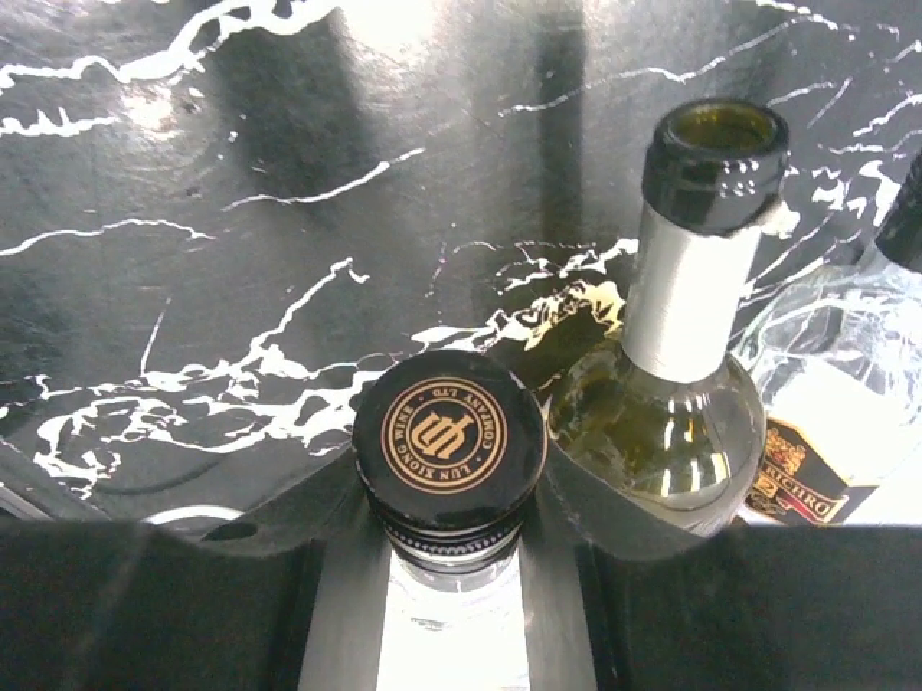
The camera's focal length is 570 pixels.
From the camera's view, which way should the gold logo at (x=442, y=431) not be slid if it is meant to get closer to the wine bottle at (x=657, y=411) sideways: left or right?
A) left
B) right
A
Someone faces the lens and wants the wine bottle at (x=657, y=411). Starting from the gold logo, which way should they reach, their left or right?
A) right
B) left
B
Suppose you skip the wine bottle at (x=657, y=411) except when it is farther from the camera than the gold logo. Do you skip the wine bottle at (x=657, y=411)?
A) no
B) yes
A
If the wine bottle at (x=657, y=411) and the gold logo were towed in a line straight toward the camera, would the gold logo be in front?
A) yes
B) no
A
